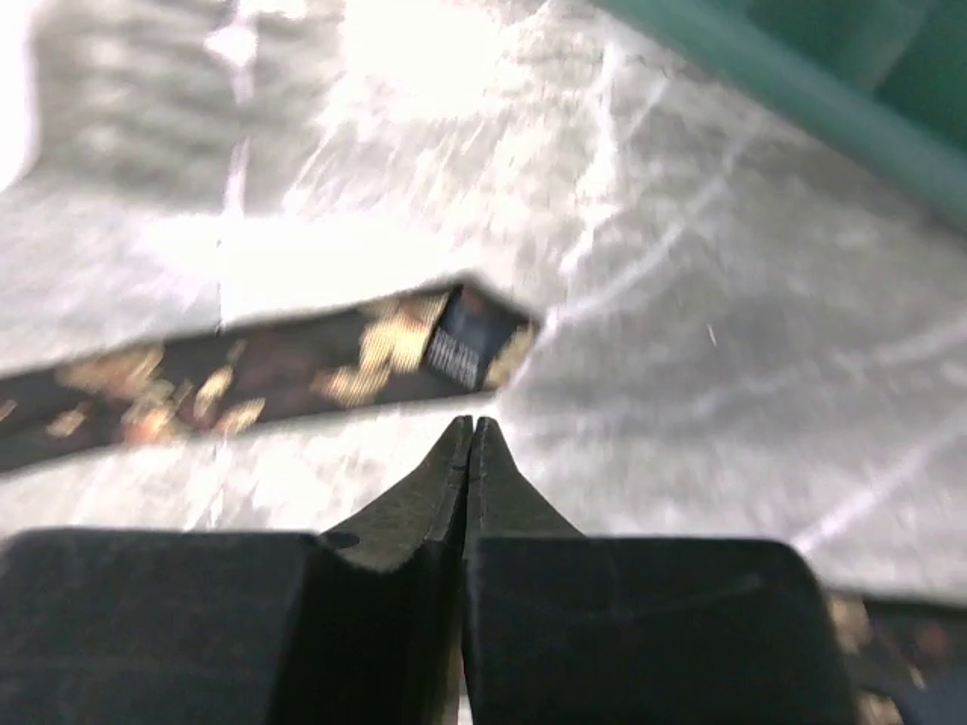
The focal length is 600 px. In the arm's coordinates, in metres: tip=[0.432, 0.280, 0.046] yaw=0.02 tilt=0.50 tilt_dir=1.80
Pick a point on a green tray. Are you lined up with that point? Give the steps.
Green tray: pixel (868, 74)
Where the gripper would land: (488, 387)
Offset right in the image: about 0.085 m
Offset up in the image: about 0.082 m
Image right, in the arm's axes = (cos(yaw), sin(yaw)) = (cos(0.02), sin(0.02)) = (1.000, 0.020)
Image up, in the arm's axes = (-sin(yaw), cos(yaw)) = (-0.020, 1.000)
Move = offset right * image right + offset up * image up = 0.085 * (1.000, 0.020) + 0.082 * (-0.020, 1.000) = (0.083, 0.084) m
New position = tip + move = (0.432, 0.280) + (0.083, 0.084) = (0.515, 0.364) m
Distance to move = sqrt(0.083^2 + 0.084^2) = 0.118 m
Lined up (within 0.02 m)? 0.118 >= 0.02, so no
